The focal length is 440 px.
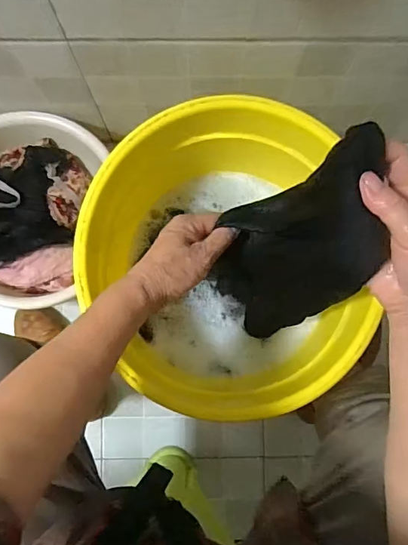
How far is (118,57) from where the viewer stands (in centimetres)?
61.8

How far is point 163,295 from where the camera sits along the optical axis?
399 millimetres

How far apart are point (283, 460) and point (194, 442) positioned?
162 millimetres

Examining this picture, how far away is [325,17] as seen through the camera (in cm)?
55.8

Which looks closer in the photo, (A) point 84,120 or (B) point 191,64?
(B) point 191,64

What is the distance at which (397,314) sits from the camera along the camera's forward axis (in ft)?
1.150

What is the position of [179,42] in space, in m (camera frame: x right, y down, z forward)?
(-0.031, -0.285, 0.582)

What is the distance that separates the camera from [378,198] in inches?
12.57

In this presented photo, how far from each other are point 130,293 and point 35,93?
458 millimetres

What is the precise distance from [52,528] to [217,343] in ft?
1.082

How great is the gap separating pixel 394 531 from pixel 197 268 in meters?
0.271

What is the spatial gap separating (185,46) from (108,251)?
0.277 metres

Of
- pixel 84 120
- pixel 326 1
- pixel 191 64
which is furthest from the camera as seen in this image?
pixel 84 120

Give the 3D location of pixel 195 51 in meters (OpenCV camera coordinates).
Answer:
(-0.011, -0.281, 0.596)

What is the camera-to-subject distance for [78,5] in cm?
53.3

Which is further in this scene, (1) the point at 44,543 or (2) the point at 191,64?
(2) the point at 191,64

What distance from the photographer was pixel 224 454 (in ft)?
2.558

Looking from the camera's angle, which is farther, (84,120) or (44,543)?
(84,120)

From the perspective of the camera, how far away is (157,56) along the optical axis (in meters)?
0.611

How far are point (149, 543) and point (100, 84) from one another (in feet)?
1.975

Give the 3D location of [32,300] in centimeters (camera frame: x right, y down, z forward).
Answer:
(-29.2, 4.9, 75.0)

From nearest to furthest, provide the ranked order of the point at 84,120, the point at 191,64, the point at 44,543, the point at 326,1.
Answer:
1. the point at 44,543
2. the point at 326,1
3. the point at 191,64
4. the point at 84,120

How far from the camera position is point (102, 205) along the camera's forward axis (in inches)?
20.58
